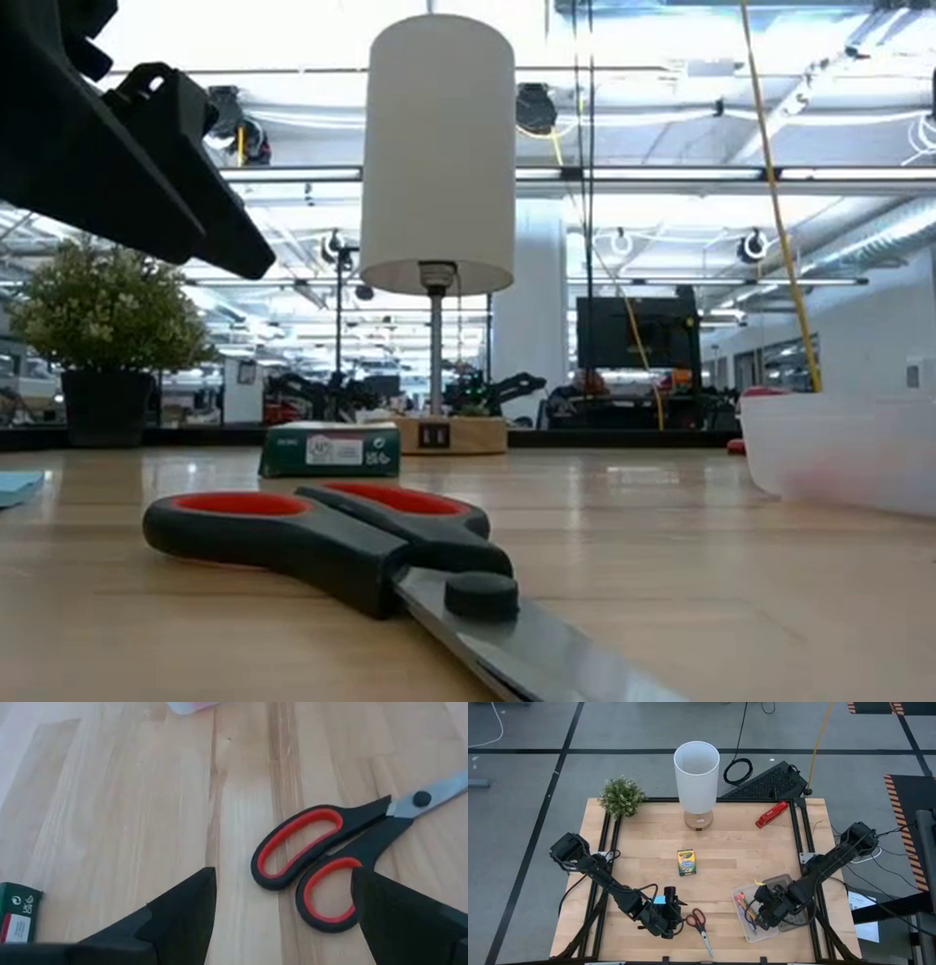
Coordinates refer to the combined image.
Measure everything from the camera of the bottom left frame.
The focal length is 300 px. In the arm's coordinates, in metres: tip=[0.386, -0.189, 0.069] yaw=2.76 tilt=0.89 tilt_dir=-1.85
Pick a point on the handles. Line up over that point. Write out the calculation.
Handles: pixel (307, 848)
Where the gripper would land: (292, 927)
Gap right in the image ≈ 0.011 m
Gap up in the image ≈ 0.043 m
Image right, in the arm's axes = (cos(yaw), sin(yaw)) = (cos(2.76), sin(2.76)) = (-0.928, 0.372)
Image up, in the arm's axes = (-sin(yaw), cos(yaw)) = (-0.372, -0.928)
Move = gap right * image right + gap up * image up = 0.011 * (-0.928, 0.372) + 0.043 * (-0.372, -0.928) = (-0.026, -0.036) m
Target = tip + move = (0.386, -0.189) + (-0.026, -0.036) = (0.360, -0.225) m
Length of the move = sqrt((-0.026)^2 + (-0.036)^2) = 0.044 m
Lined up already (within 0.02 m)? 0.044 >= 0.02, so no
